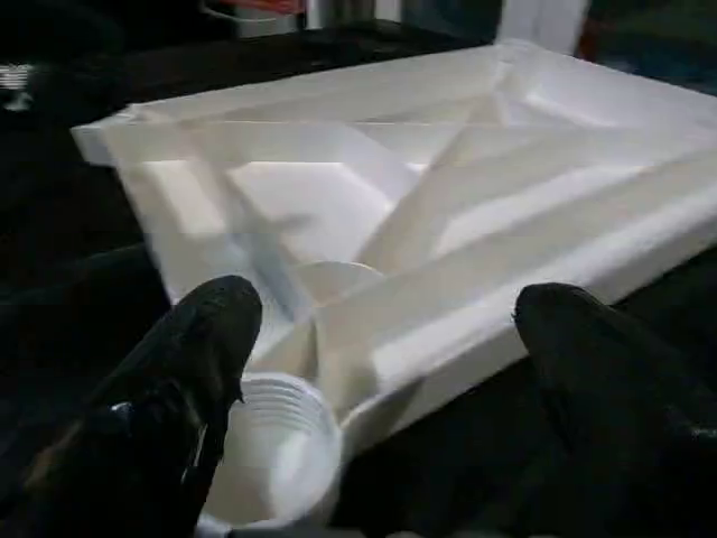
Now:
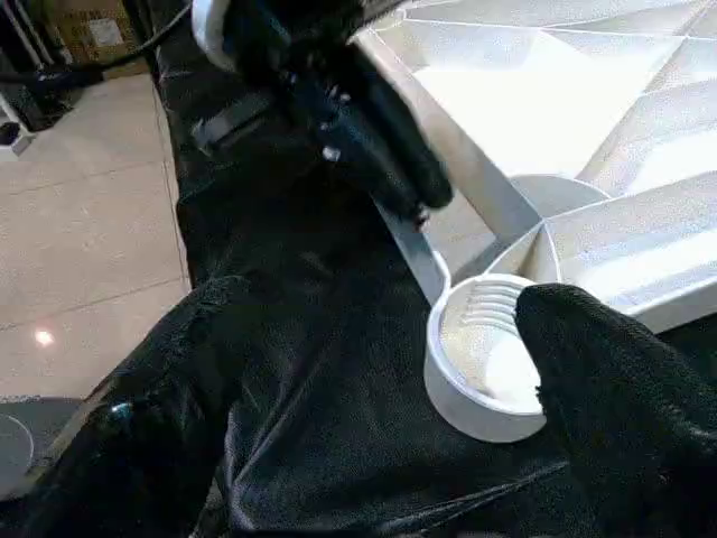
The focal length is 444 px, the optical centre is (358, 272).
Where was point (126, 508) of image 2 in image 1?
on the gripper
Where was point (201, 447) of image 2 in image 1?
on the gripper
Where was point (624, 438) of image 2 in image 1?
on the gripper
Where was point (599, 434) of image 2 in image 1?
on the gripper
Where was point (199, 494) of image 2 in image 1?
on the gripper
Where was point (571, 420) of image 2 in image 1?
on the gripper
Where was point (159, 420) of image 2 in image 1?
on the gripper
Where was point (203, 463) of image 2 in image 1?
on the gripper
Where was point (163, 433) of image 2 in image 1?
on the gripper
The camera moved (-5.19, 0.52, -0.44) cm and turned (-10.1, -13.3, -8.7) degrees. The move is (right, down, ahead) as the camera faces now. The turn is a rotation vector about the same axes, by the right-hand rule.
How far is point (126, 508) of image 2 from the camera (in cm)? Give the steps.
Match in image 1: it moves with the camera, so can't triangulate
Estimated depth ≈ 6.0 cm
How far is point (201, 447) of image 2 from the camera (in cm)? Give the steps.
Match in image 1: it moves with the camera, so can't triangulate
Estimated depth ≈ 7.4 cm
